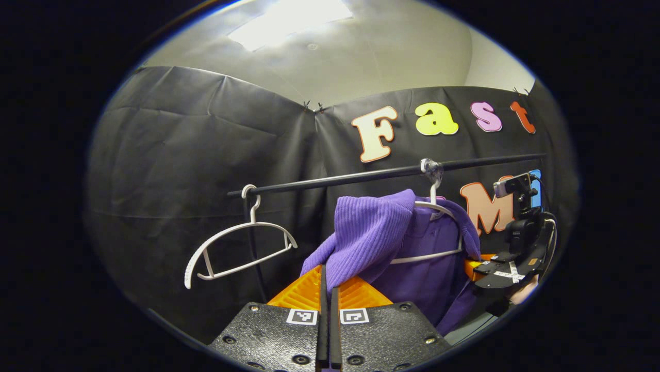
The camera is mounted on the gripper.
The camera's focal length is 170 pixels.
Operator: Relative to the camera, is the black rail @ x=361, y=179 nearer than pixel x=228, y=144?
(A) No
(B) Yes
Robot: (B)
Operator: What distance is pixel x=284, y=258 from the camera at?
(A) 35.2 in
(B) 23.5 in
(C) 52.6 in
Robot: (B)
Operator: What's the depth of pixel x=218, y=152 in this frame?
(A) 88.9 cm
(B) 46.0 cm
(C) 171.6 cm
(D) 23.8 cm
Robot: (B)
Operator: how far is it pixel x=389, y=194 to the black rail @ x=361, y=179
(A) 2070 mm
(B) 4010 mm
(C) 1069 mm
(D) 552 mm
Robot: (D)
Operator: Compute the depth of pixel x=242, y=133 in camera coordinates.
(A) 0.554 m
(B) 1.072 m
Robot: (A)
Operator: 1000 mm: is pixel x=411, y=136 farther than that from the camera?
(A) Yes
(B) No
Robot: (B)
